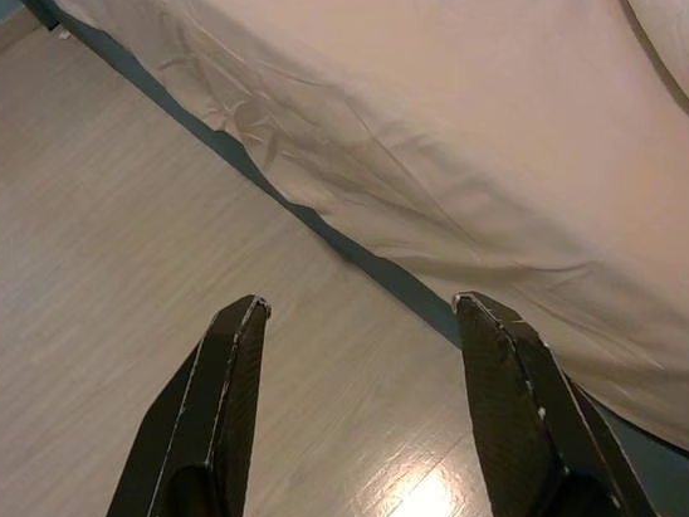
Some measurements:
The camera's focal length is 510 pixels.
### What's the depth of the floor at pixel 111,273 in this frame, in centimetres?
Roughly 96.2 centimetres from the viewpoint.

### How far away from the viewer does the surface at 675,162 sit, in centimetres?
Around 31.5 centimetres.

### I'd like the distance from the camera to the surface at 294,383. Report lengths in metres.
Close to 0.760 metres.

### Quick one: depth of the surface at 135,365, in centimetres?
Depth: 84.9 centimetres.

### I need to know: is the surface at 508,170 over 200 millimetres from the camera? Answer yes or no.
Yes.

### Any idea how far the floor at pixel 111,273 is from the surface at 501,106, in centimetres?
Straight line: 82.2 centimetres.

